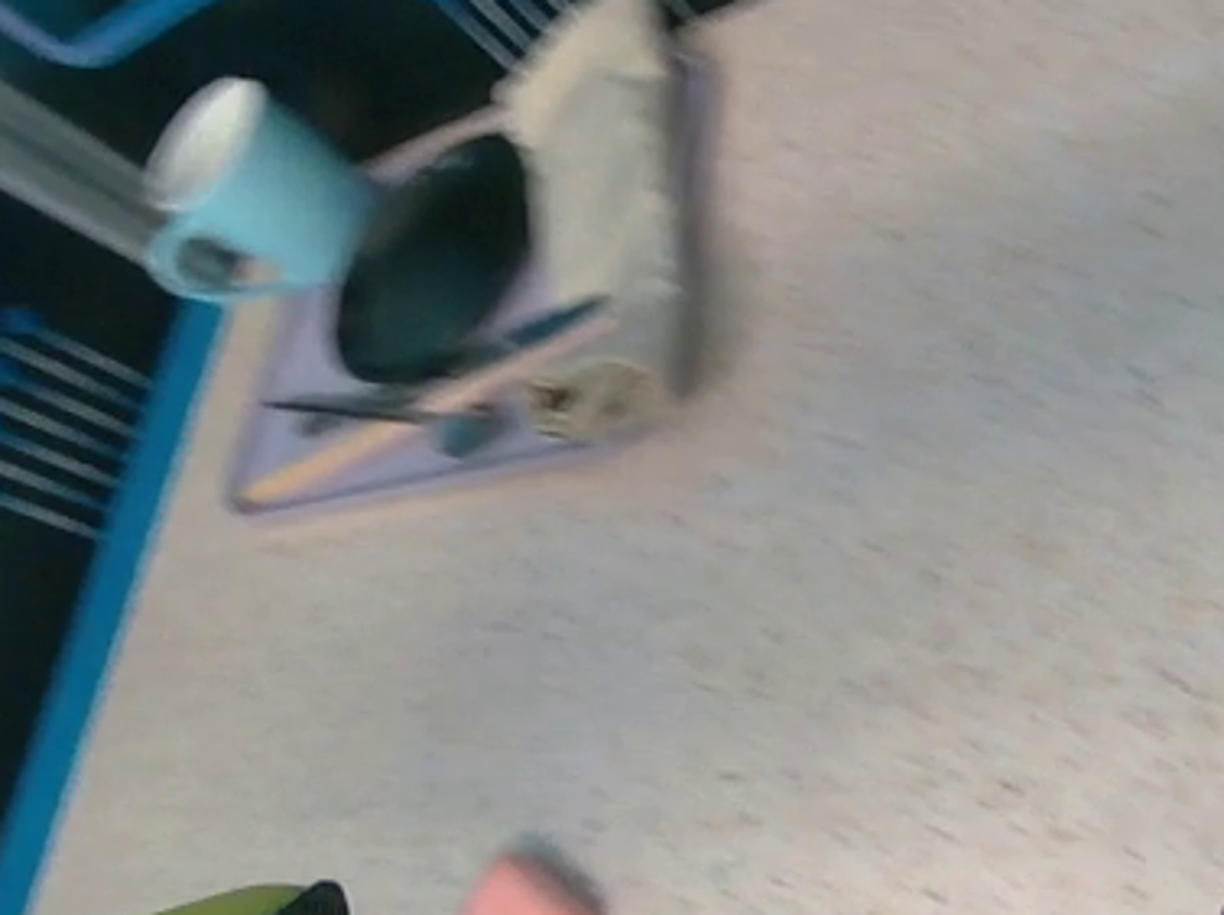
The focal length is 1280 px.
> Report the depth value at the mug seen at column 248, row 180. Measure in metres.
0.669
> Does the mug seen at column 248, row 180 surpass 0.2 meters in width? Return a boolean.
false
